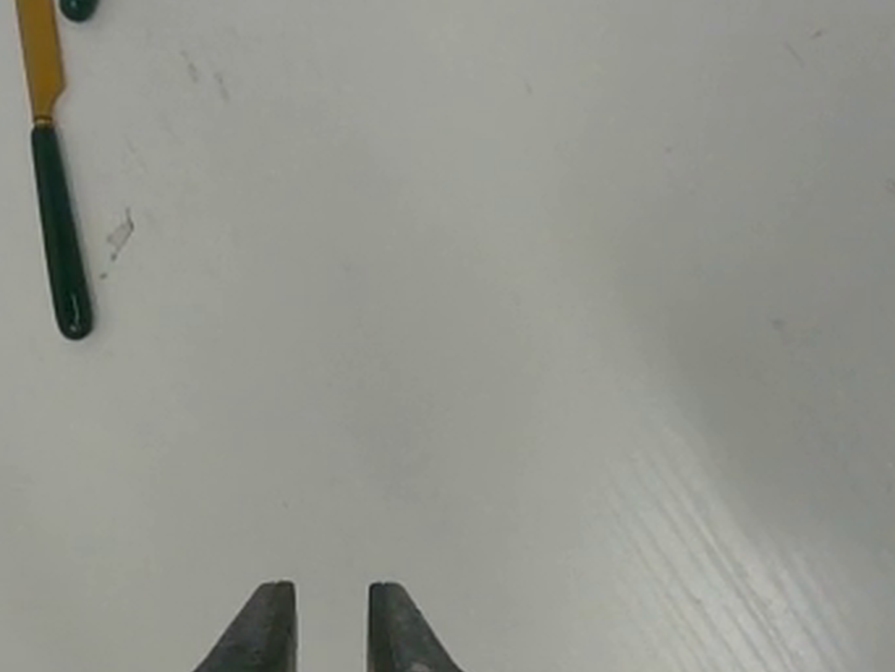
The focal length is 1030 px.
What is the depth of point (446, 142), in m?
0.318
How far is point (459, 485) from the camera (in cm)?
32.7
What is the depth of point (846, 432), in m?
0.272
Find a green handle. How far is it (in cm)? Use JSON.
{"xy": [69, 283], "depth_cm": 38.9}
